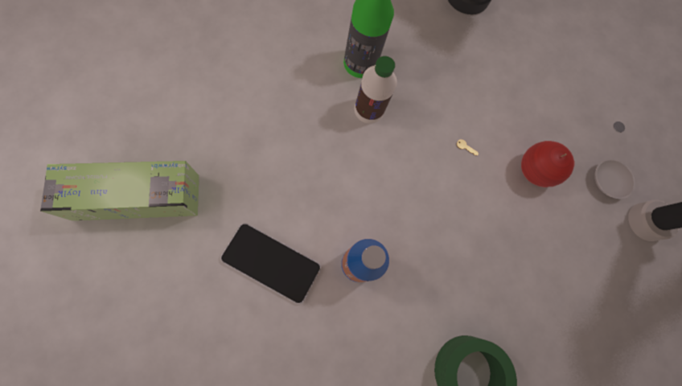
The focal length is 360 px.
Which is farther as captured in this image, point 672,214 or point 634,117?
point 634,117

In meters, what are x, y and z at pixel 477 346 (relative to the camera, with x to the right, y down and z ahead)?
(0.208, 0.235, 0.548)

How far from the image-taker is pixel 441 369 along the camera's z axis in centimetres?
55.3

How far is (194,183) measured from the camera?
0.59m

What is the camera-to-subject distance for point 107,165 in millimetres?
536

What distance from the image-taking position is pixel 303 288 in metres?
0.58

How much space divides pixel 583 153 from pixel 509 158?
0.514 ft

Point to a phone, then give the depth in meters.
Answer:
[271,263], 0.589 meters

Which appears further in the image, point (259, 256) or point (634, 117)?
point (634, 117)

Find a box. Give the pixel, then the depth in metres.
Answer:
(121,190), 0.529 metres

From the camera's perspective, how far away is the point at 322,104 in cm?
68.2

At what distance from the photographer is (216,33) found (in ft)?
2.29

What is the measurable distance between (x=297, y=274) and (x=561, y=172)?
1.576 ft

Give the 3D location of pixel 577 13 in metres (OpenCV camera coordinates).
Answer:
(0.528, -0.402, 0.803)

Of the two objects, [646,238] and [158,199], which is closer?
[158,199]

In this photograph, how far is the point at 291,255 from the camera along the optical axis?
0.59 meters

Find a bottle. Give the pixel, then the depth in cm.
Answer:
[375, 90], 57.8 cm

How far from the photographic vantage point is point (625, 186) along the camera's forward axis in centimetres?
69.0

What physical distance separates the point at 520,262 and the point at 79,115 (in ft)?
2.69

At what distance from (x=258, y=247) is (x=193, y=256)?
10.6 centimetres
